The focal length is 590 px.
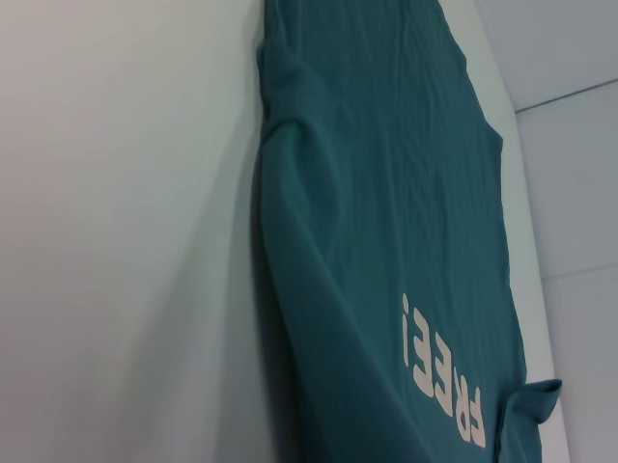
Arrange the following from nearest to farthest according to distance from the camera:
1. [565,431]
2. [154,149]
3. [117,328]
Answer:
1. [117,328]
2. [154,149]
3. [565,431]

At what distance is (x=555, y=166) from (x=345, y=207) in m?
0.933

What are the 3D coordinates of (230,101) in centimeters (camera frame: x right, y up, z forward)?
(-3.0, 5.6, 24.9)

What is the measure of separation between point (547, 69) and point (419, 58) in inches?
26.38

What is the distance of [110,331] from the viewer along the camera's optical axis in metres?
0.164

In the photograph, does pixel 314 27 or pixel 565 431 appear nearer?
pixel 314 27

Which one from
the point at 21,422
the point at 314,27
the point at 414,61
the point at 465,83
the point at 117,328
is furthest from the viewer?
the point at 465,83

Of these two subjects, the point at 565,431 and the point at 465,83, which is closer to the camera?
the point at 465,83

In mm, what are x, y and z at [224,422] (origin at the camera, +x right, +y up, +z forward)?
(-26, -63, 199)

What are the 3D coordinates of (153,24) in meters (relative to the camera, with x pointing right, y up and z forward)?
(-0.054, 0.076, 0.213)

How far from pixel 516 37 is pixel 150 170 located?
1036 millimetres

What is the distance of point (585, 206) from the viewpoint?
1.049 metres

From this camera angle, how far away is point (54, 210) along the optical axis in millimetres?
157

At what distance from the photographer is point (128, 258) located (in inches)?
6.95

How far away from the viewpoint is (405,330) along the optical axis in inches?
14.49

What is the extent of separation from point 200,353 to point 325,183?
4.53 inches

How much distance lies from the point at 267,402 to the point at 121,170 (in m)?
0.102

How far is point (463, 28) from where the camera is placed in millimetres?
868

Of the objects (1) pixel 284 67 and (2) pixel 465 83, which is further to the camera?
(2) pixel 465 83

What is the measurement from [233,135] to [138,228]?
76mm

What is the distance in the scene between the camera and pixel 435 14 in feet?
2.191

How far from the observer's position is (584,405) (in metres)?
0.895

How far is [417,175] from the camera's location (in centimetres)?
47.4
